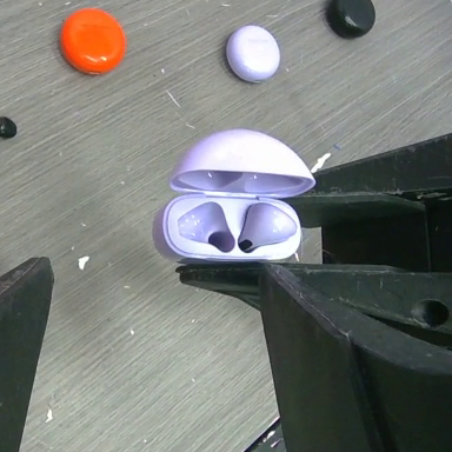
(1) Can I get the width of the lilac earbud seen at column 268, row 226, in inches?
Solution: Roughly 0.7 in.
